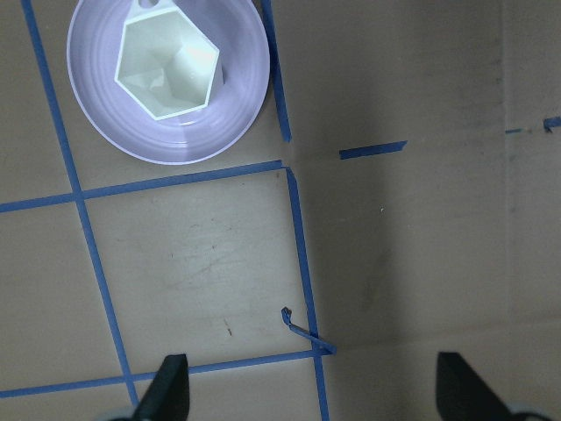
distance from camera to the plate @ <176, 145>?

Somewhere near 43.2 centimetres.

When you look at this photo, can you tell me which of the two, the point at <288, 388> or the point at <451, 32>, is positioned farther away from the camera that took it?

That would be the point at <288, 388>.

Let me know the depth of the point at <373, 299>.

It's about 48.8 centimetres away.

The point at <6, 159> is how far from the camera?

That's 44.5 centimetres.

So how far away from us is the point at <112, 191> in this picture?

Maybe 45.5 centimetres.

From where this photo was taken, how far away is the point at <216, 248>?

47.1 centimetres, roughly.

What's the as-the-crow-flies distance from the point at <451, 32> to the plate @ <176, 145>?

I'd say 30.9 centimetres.

